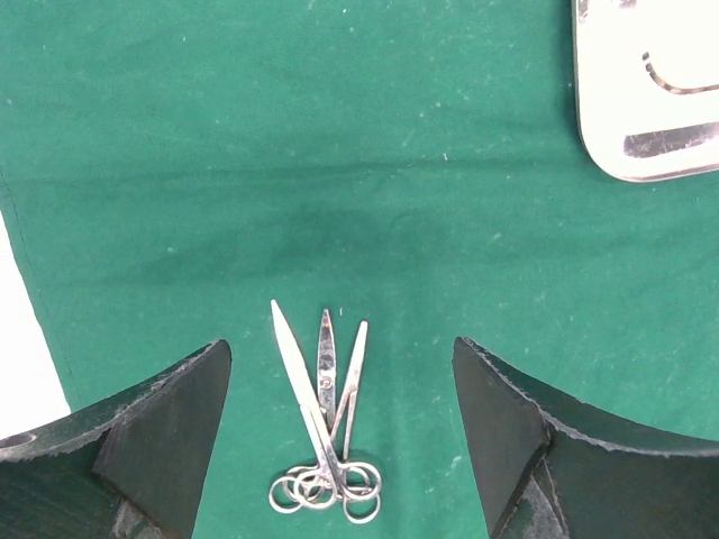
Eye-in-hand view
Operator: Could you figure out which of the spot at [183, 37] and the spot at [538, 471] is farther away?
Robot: The spot at [183, 37]
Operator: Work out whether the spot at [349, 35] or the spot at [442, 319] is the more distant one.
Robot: The spot at [442, 319]
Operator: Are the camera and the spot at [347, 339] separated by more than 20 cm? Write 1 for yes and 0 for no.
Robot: 1
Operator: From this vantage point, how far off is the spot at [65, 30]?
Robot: 19.0 cm
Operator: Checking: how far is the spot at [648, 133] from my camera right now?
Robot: 21.0 cm
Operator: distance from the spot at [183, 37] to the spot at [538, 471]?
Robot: 21.3 cm
